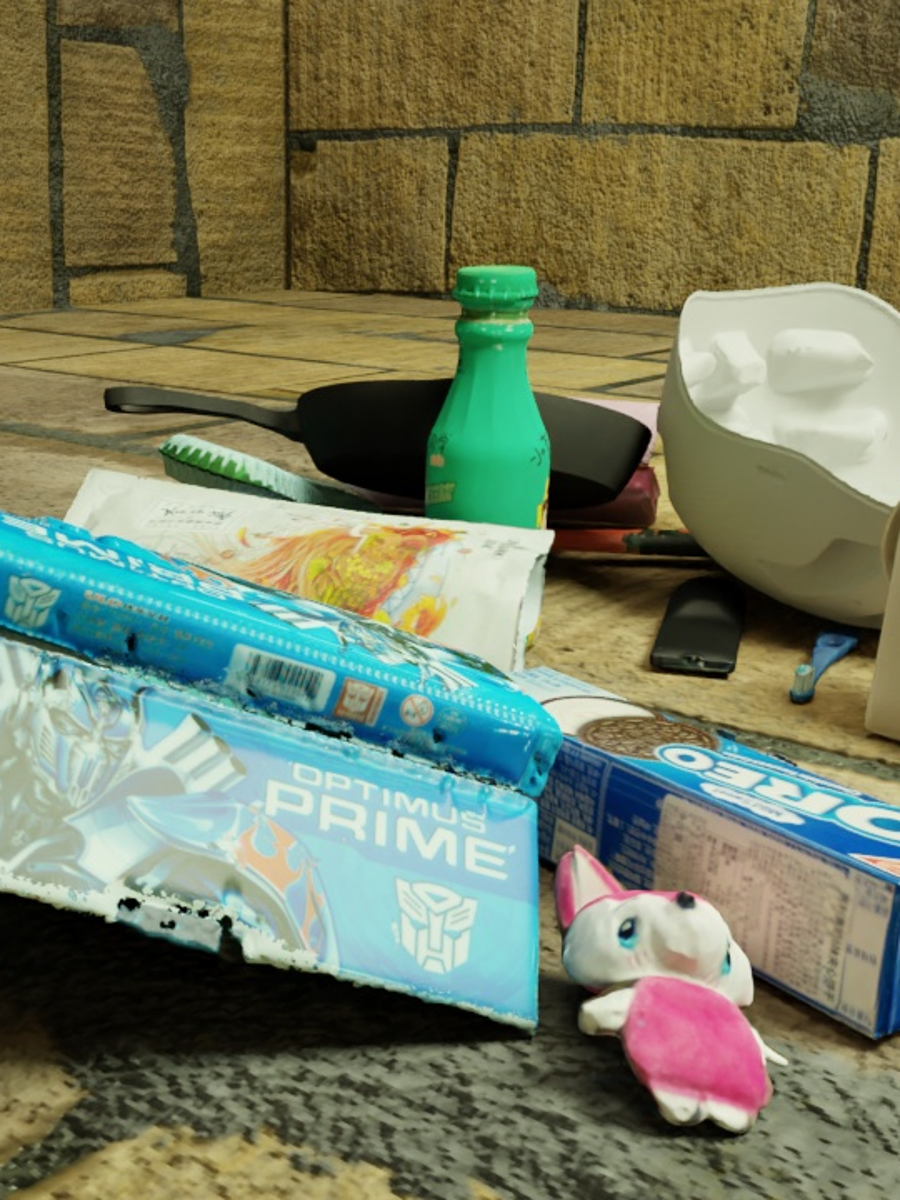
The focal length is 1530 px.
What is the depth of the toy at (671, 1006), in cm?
46.5
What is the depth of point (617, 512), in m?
1.104
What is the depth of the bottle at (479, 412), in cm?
84.5
